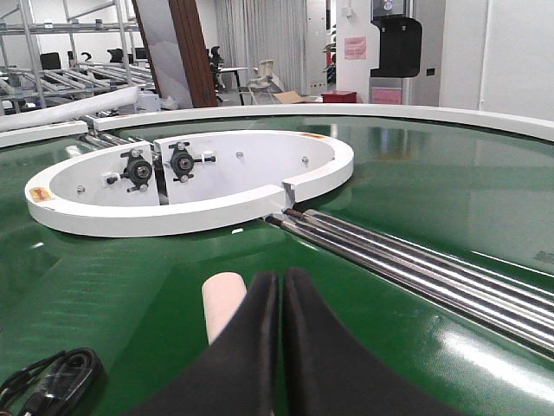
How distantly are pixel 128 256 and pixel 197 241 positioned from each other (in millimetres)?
93

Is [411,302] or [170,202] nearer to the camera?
[411,302]

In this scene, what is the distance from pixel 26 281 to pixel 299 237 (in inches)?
13.60

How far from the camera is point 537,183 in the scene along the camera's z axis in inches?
29.66

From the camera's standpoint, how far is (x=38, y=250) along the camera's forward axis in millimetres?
601

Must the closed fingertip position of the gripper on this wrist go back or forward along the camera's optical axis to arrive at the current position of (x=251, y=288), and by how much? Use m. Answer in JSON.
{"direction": "back", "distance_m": 0.018}

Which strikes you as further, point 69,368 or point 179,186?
point 179,186

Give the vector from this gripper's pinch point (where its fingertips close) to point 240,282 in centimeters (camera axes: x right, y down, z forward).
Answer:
(-3.3, 5.0, 26.3)

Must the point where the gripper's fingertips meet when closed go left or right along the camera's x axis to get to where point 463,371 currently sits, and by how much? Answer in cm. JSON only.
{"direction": "right", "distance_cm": 14.7}

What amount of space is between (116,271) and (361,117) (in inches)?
45.87

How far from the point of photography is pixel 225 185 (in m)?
1.169

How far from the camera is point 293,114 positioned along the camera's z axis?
1668mm

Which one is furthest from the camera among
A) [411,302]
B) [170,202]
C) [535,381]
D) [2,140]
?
[2,140]

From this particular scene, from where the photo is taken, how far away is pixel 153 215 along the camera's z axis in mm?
606

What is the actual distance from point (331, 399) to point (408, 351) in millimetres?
341

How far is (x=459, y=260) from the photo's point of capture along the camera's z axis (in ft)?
1.689

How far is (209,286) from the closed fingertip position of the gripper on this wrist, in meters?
0.275

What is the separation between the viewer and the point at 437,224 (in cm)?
61.5

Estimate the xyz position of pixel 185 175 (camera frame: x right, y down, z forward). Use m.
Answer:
(-0.244, -0.045, 1.139)

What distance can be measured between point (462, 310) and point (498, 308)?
1.33 inches

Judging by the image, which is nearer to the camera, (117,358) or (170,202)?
(117,358)

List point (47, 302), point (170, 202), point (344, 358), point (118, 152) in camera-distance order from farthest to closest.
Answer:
point (170, 202)
point (118, 152)
point (47, 302)
point (344, 358)

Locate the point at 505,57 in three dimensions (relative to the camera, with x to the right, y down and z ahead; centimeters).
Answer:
(164.5, -97.6, 312.6)

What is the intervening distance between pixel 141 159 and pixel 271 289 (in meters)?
1.007

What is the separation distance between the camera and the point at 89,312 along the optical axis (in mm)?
453

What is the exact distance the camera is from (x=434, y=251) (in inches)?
21.19

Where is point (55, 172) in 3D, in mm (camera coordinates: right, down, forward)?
(-434, -38, 843)
